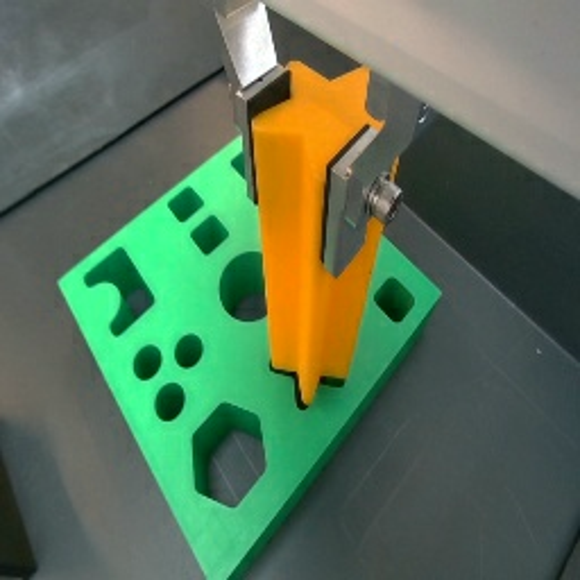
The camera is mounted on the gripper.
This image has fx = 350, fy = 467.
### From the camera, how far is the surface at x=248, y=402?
Approx. 25.0 cm.

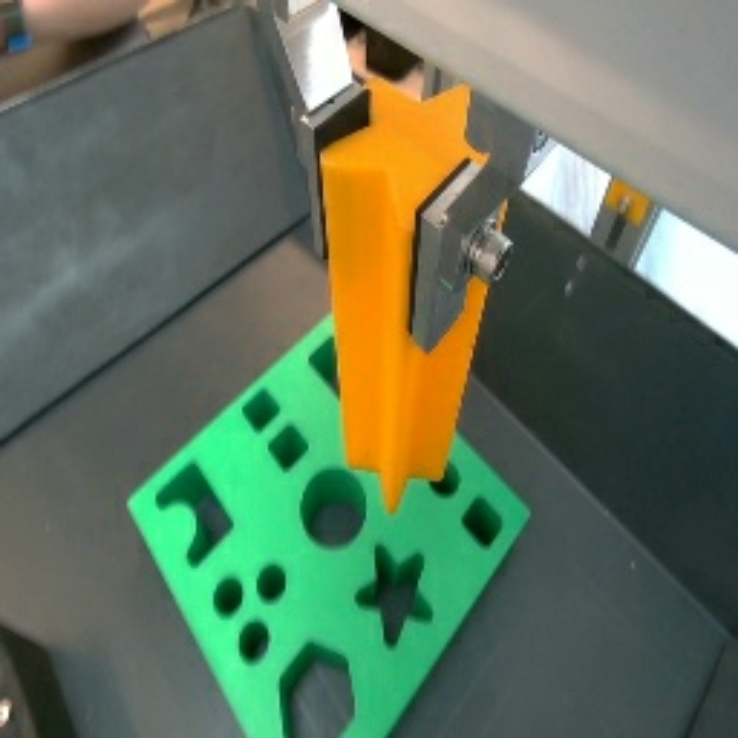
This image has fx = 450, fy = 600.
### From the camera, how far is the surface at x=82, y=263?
Approx. 47.1 cm.

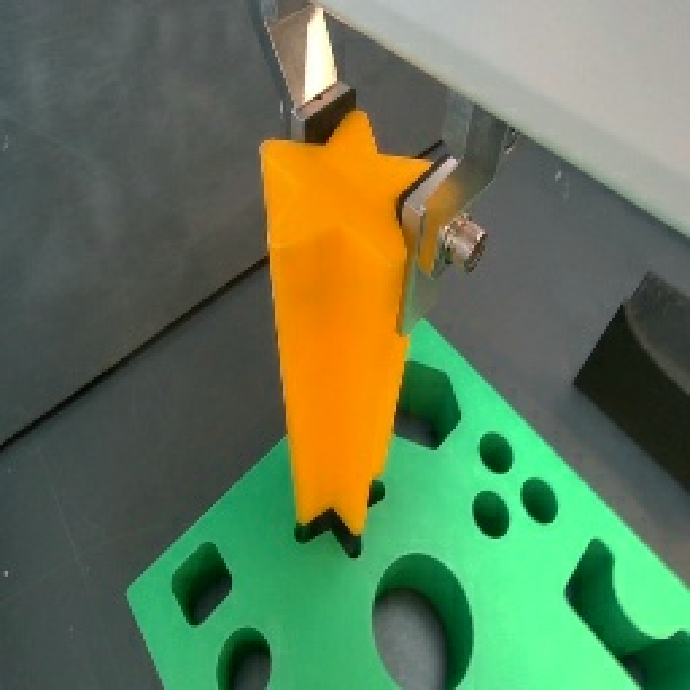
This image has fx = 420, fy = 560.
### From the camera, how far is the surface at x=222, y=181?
Approx. 37.6 cm.

